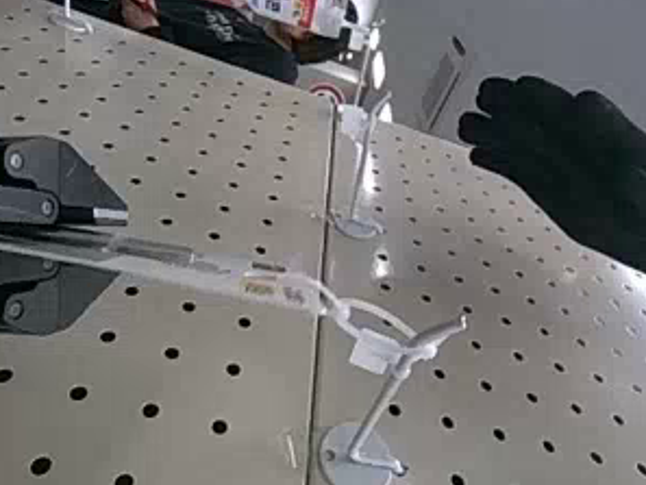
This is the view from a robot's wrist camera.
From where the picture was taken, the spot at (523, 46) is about 317.9 centimeters away.
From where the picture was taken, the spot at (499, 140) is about 30.5 centimeters away.
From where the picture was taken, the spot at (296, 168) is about 37.6 centimeters away.
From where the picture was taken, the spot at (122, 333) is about 21.4 centimeters away.
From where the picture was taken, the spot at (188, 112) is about 38.4 centimeters away.
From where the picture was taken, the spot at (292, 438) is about 20.5 centimeters away.
